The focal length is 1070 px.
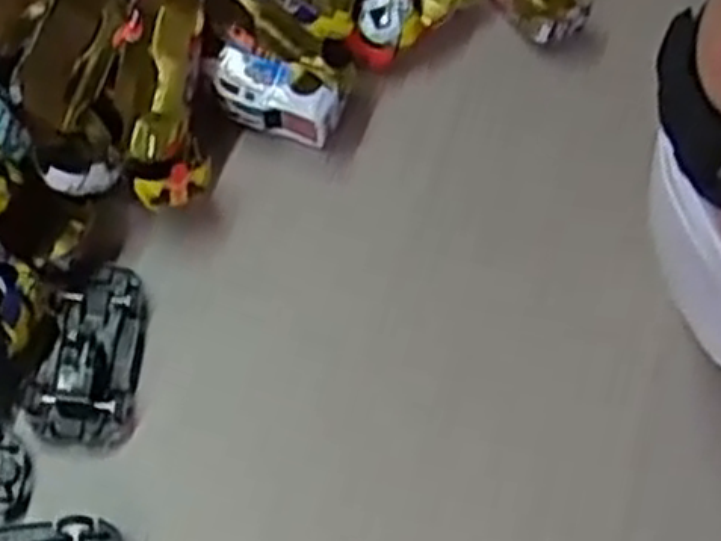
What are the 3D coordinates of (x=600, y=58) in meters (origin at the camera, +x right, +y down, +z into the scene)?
(0.093, -0.083, 0.434)

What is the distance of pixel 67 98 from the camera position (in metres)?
0.378

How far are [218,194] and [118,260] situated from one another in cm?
4.6

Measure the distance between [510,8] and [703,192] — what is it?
20.9 centimetres

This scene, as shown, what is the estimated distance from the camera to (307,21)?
0.395 metres

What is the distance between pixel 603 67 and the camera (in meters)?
0.429

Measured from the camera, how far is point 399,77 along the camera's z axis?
42.2cm

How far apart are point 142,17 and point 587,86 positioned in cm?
17.3

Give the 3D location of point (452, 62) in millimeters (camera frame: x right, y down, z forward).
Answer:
(36, -82, 431)

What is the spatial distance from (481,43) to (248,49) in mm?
106

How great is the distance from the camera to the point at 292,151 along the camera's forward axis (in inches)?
15.76

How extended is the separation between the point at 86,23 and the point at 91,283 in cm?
10.6

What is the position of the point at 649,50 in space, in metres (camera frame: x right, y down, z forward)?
(0.101, -0.078, 0.393)

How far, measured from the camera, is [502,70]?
435 millimetres

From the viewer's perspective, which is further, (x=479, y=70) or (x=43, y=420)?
(x=479, y=70)

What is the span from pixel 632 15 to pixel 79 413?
245 millimetres

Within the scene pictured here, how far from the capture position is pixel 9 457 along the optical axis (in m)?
0.310

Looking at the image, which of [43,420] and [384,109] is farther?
[384,109]

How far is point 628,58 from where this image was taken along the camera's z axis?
0.405 metres

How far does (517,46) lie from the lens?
0.439 m
